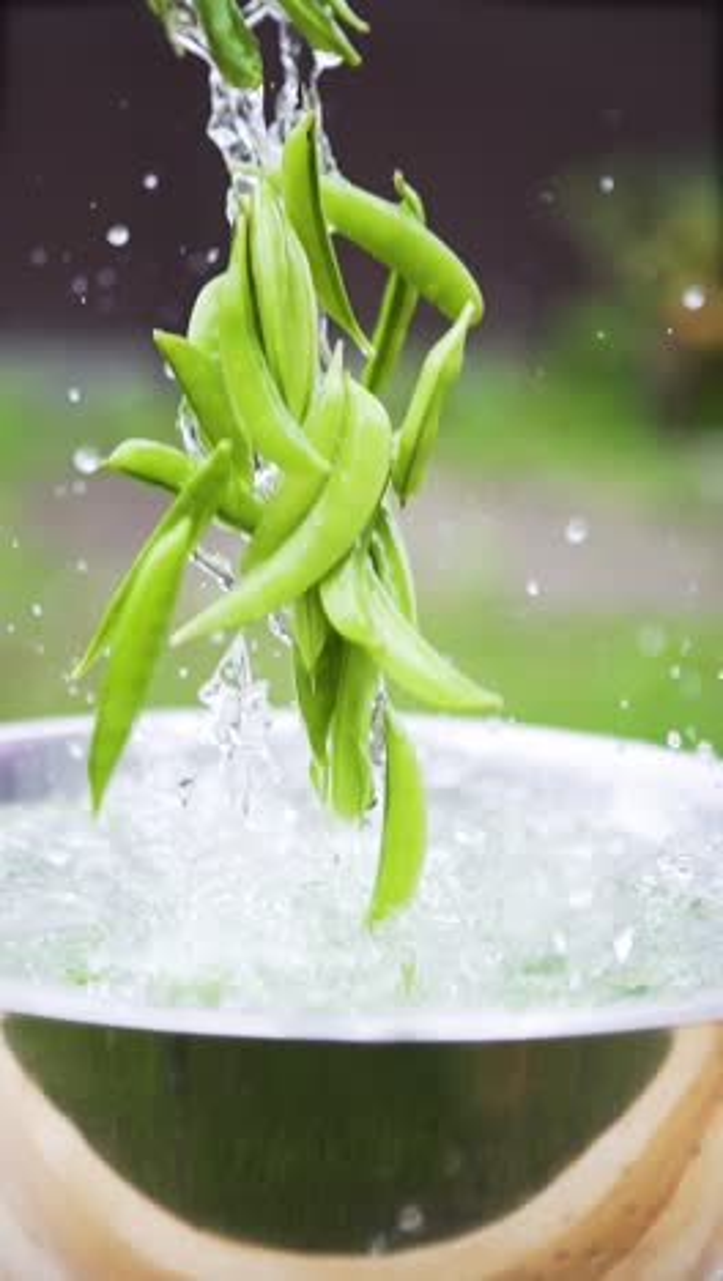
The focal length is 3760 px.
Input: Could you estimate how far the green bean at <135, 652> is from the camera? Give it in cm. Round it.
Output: 87 cm
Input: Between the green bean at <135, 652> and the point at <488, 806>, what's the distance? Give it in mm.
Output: 214 mm
